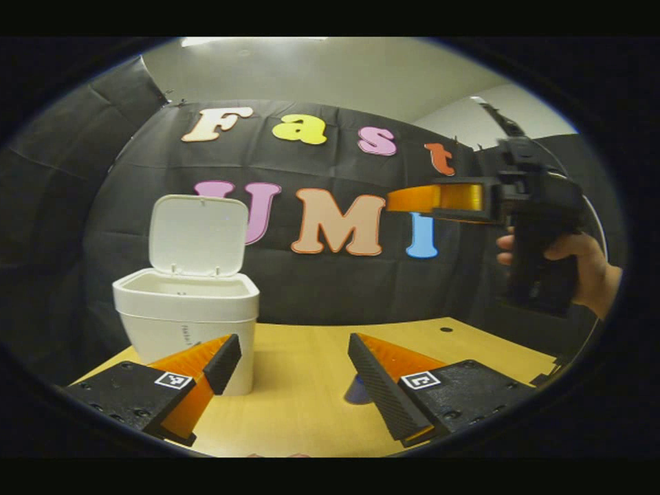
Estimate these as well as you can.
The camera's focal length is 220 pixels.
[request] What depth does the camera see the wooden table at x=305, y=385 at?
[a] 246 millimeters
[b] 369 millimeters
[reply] b
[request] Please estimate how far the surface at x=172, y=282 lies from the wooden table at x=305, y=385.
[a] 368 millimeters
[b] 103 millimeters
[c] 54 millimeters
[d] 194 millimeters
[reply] a
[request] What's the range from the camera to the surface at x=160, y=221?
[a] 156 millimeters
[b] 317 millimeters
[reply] b
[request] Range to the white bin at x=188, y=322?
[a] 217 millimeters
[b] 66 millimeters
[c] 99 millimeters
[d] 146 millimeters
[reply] a
